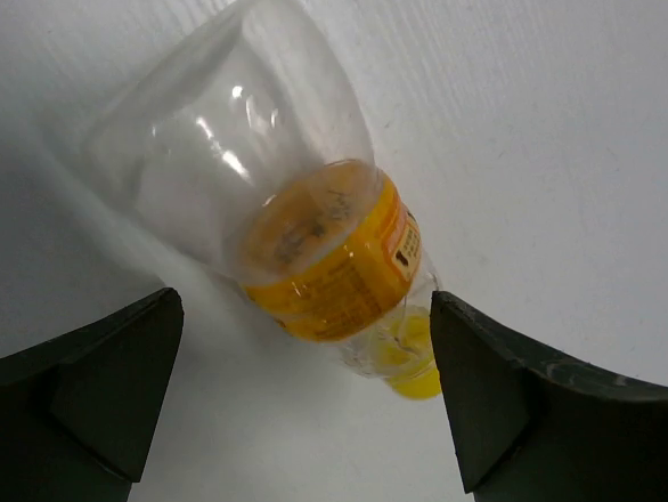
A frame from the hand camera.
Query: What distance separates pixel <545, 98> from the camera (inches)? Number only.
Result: 7.6
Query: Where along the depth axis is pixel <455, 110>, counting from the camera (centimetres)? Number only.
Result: 17.9
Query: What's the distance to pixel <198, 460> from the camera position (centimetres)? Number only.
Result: 18.3
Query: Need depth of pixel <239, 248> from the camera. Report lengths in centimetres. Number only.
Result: 15.0
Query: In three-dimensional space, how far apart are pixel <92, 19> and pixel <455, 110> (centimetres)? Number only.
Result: 13.0
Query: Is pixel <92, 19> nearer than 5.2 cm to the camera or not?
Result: no
